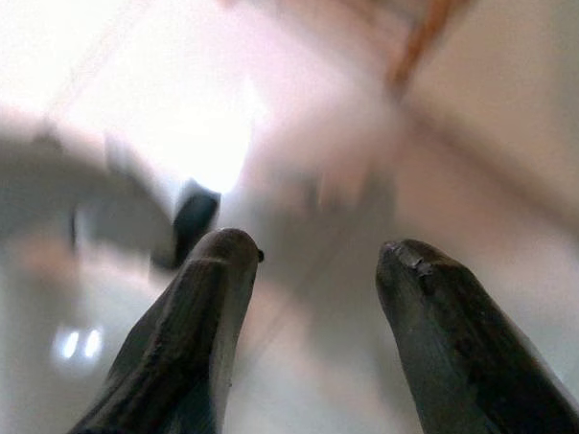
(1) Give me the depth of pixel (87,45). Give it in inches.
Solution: Roughly 26.6 inches.
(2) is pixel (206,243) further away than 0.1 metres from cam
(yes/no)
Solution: no
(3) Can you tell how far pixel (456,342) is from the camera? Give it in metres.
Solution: Looks like 0.063 metres.
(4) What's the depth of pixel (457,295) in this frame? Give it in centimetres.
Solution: Estimated at 6.9 centimetres.
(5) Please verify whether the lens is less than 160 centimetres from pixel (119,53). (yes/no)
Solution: yes
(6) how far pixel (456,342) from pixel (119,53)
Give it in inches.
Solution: It comes to 29.9 inches.
